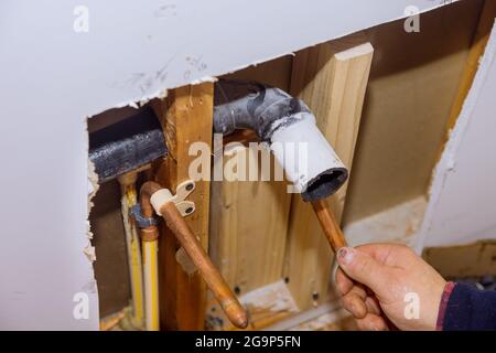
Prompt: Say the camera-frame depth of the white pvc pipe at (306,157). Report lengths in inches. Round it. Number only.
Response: 39

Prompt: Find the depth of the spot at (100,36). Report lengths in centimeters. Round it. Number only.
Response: 86

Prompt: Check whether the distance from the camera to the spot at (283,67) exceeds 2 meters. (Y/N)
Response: N.

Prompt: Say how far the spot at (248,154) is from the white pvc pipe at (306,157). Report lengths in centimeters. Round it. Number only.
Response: 15

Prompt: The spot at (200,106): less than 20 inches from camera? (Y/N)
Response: N.

